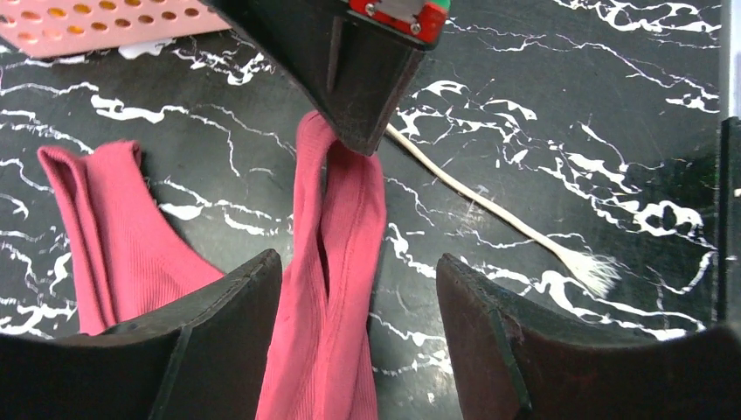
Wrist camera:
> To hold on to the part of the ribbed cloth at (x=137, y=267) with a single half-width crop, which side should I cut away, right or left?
right
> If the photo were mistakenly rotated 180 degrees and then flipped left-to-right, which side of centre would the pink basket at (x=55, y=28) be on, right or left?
left
